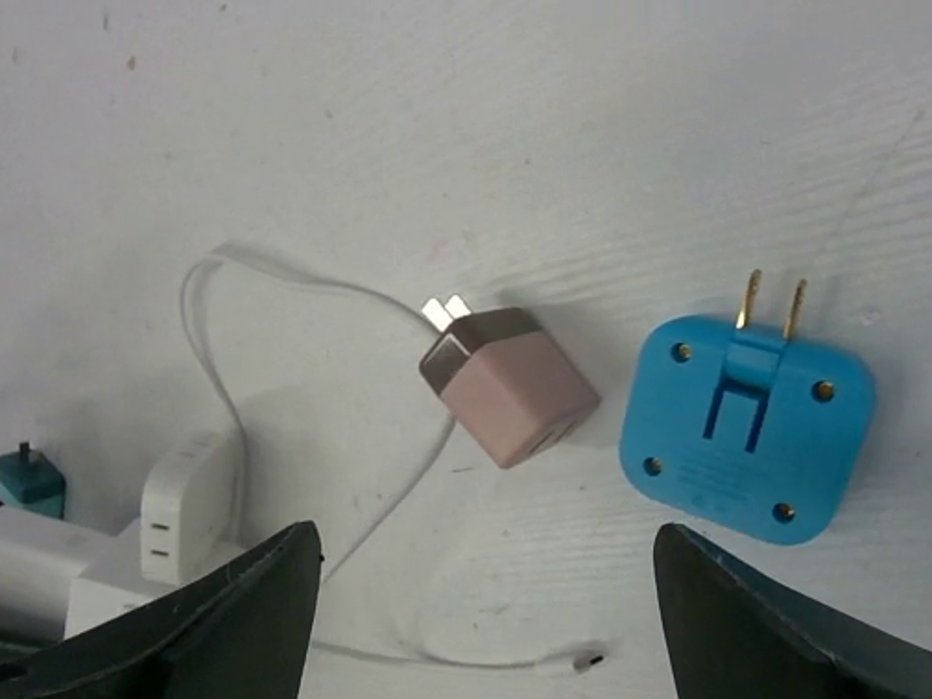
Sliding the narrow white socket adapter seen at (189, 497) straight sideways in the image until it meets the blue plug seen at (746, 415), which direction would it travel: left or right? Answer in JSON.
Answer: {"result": "right"}
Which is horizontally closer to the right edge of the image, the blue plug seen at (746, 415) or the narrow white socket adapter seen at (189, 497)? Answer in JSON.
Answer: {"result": "the blue plug"}
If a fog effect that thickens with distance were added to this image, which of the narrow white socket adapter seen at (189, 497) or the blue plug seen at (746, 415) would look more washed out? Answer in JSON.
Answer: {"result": "the narrow white socket adapter"}
